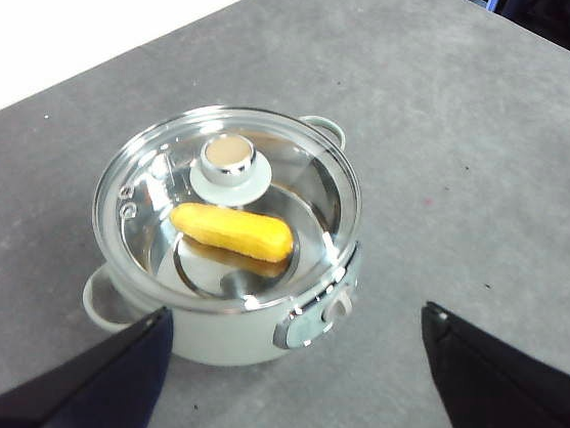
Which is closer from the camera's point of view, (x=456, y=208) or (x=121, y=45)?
(x=456, y=208)

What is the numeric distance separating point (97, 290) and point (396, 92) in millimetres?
533

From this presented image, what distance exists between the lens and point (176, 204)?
1.627 ft

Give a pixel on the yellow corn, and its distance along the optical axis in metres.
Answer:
(233,232), 0.476 metres

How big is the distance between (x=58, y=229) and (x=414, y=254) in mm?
427

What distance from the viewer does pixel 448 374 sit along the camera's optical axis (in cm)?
11.2

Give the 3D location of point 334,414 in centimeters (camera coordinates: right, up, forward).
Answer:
(4.7, -19.3, 44.4)

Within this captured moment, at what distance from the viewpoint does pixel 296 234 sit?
524 mm

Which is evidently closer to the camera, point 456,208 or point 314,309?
point 314,309

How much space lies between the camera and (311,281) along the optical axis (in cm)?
37.8

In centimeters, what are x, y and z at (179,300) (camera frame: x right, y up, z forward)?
(-8.2, -6.8, 36.5)

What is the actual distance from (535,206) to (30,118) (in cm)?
70.3

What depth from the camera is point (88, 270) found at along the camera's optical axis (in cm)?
53.3

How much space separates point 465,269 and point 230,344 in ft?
0.975

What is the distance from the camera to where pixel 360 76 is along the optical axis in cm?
75.0

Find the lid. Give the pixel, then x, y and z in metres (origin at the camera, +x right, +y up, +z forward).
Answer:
(230, 156), at (-0.044, 0.047, 0.383)

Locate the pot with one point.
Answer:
(229, 329)

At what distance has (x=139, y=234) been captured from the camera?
44.4 centimetres

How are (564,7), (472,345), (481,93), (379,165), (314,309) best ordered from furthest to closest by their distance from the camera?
(564,7) → (481,93) → (379,165) → (314,309) → (472,345)

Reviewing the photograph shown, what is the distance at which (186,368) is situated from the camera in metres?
0.468
